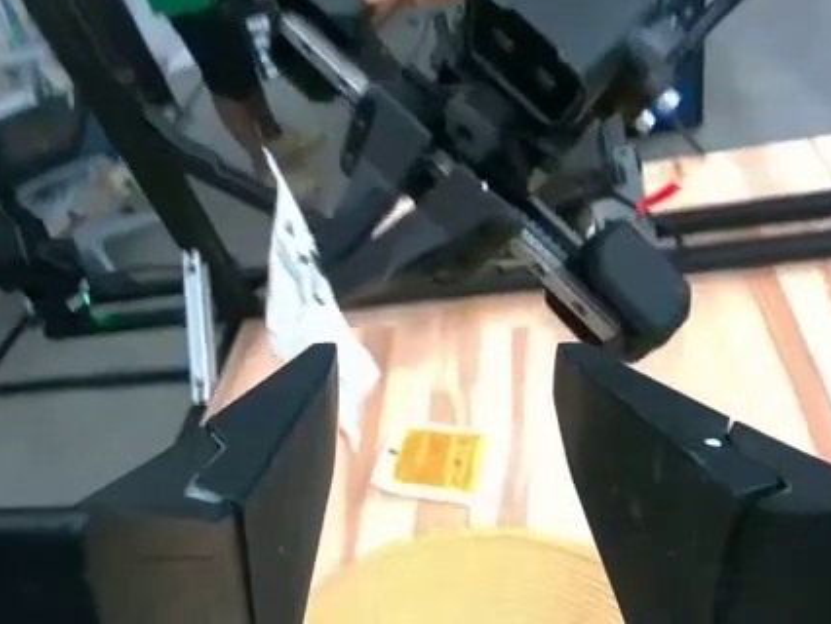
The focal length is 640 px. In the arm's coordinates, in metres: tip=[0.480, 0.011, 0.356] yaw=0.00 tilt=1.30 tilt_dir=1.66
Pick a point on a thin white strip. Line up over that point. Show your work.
Thin white strip: at (297, 283)
Spot straight below the gripper: below the image
Offset right in the image ≈ -0.050 m
Offset up in the image ≈ 0.073 m
Image right, in the arm's axes = (cos(yaw), sin(yaw)) = (cos(0.00), sin(0.00)) = (1.000, 0.000)
Image up, in the arm's axes = (-sin(yaw), cos(yaw)) = (0.000, 1.000)
Move = offset right × image right + offset up × image up = -0.050 × (1.000, 0.000) + 0.073 × (0.000, 1.000) = (-0.050, 0.073) m
Target = tip + move = (0.480, 0.011) + (-0.050, 0.073) = (0.430, 0.084) m
Length of the move = √((-0.050)² + 0.073²) = 0.088 m
Lined up to begin with (within 0.02 m)? 0.088 ≥ 0.02, so no
